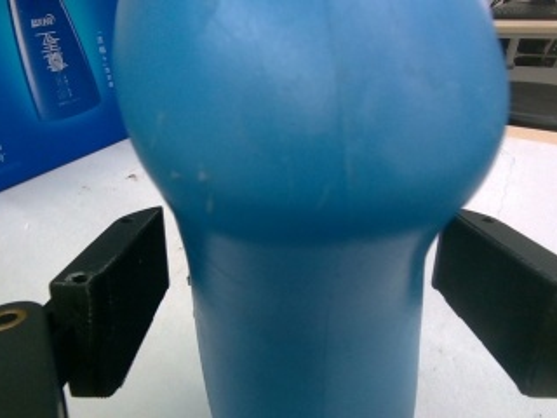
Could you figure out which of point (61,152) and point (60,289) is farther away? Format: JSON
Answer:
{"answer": "point (61,152)"}
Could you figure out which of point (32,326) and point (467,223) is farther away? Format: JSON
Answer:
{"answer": "point (467,223)"}
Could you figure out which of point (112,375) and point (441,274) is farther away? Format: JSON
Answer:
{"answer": "point (441,274)"}
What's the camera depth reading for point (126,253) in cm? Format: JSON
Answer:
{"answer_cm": 7.7}
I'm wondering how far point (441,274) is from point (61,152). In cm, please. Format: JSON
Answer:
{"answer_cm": 38.6}
